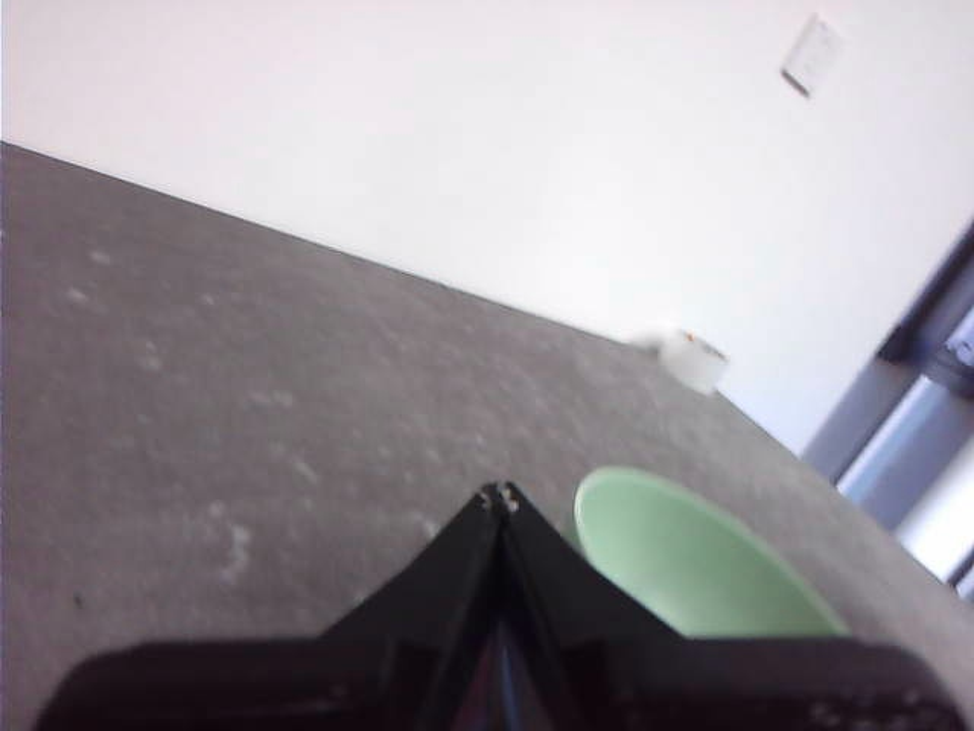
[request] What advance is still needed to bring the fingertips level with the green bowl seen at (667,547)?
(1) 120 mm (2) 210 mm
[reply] 2
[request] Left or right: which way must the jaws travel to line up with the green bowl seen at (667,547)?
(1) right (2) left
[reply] 1
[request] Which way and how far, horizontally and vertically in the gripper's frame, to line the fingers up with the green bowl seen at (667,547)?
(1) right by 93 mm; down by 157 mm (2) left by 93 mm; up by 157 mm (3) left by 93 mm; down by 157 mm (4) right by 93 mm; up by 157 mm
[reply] 1
